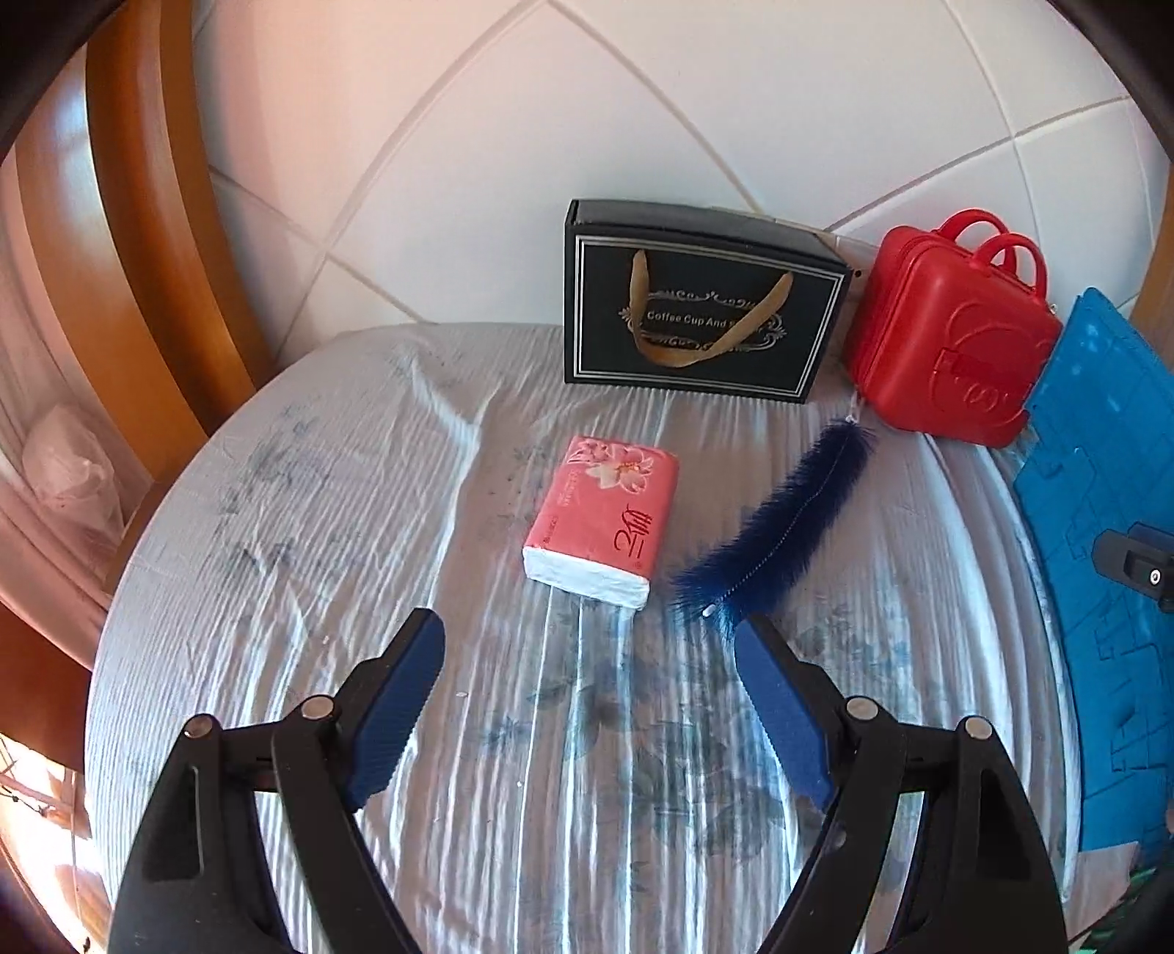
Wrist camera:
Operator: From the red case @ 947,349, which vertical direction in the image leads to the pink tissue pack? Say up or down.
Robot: down
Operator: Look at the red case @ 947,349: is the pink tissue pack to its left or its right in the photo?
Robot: left
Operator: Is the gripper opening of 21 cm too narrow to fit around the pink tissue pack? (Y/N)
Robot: N
